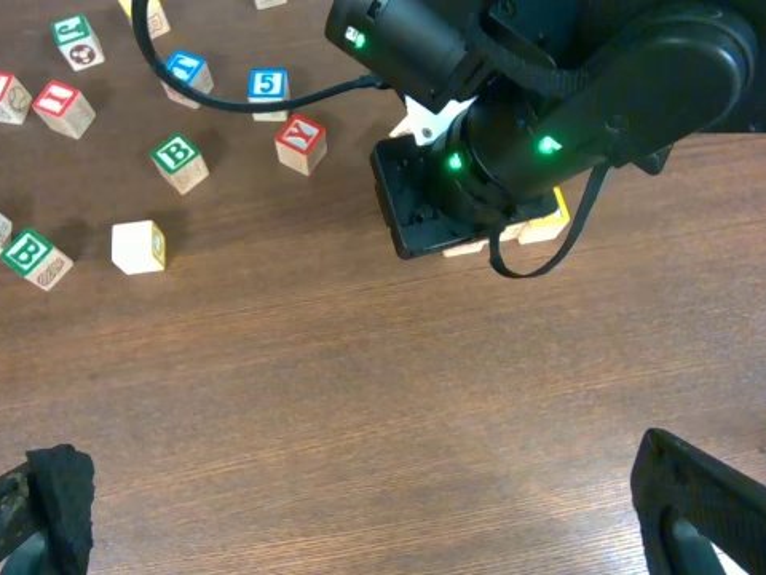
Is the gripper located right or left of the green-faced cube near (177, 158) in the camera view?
right
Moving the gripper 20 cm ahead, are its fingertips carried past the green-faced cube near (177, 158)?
no
